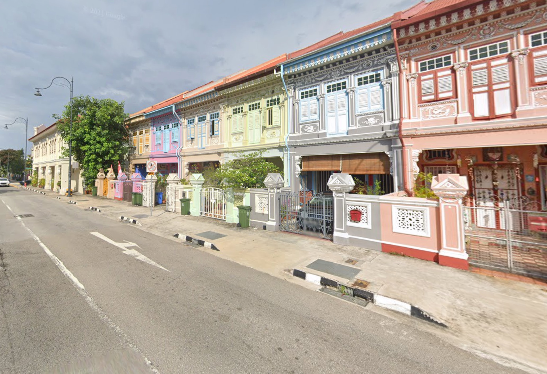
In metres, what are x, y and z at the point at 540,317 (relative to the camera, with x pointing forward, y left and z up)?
(3.61, -4.14, -2.03)

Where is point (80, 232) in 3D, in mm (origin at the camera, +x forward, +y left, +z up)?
(8859, 7342, -1741)

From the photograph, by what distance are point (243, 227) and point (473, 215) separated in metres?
8.79

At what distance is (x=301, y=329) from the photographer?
3320 millimetres

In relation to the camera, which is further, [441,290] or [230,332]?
[441,290]

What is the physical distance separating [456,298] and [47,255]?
9.59 meters

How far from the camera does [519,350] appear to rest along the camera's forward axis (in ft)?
9.68

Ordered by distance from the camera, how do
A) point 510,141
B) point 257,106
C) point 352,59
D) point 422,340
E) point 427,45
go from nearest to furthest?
1. point 422,340
2. point 510,141
3. point 427,45
4. point 352,59
5. point 257,106

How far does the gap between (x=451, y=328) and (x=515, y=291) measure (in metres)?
2.22

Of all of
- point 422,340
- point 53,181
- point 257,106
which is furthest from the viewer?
point 53,181

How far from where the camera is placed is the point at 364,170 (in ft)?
34.8

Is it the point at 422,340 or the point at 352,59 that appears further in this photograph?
the point at 352,59

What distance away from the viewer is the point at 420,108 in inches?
359

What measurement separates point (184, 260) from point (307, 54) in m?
10.7

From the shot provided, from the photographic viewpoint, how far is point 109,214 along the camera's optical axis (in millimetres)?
13203

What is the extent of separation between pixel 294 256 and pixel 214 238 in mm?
3208

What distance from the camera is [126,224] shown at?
10.6 m

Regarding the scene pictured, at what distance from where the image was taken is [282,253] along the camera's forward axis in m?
6.59

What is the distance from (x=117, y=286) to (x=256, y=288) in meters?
2.65

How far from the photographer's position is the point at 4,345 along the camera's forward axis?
2832 mm

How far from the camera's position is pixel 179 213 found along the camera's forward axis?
13375 millimetres

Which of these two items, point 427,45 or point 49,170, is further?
point 49,170

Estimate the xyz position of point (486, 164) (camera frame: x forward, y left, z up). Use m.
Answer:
(9.11, -8.36, 0.90)
